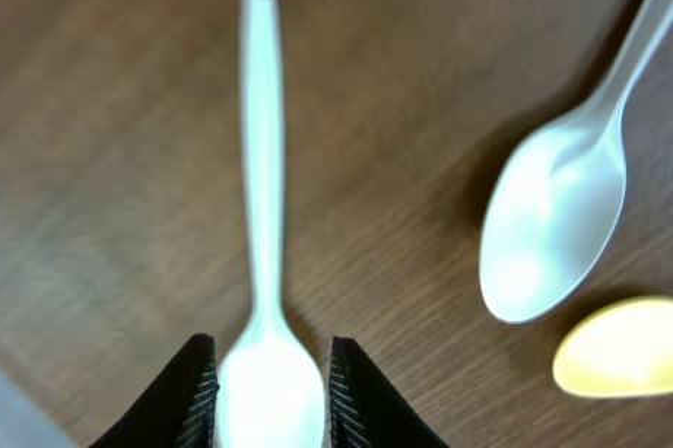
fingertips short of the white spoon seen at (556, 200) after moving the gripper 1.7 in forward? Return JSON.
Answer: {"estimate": true}
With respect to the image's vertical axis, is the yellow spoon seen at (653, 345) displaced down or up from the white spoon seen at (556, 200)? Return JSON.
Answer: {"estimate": "down"}
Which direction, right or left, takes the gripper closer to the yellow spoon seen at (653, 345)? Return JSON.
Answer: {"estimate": "right"}
